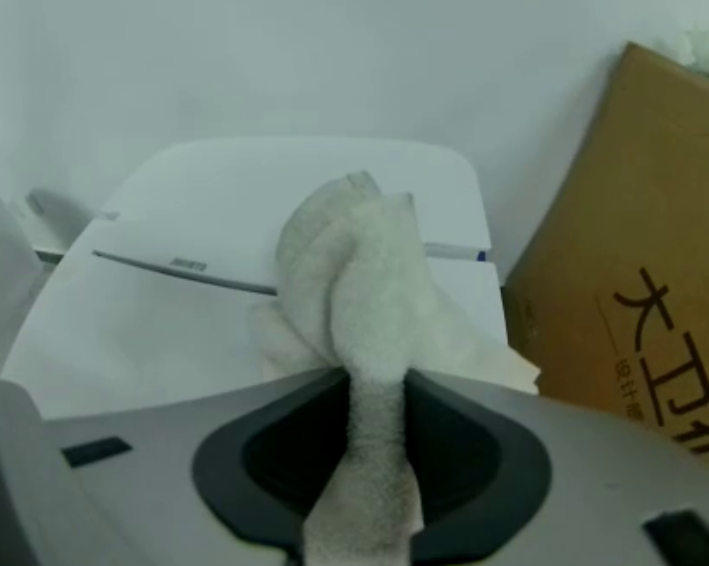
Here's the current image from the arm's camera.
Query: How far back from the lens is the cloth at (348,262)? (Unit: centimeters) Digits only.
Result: 11.6
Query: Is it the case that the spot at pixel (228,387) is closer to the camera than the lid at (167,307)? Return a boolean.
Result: True
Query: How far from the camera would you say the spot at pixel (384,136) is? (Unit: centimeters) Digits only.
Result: 34.2
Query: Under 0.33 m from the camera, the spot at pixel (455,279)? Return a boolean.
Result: True
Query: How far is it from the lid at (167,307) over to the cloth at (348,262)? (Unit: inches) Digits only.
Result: 5.3
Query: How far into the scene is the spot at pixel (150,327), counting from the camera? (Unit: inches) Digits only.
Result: 6.0
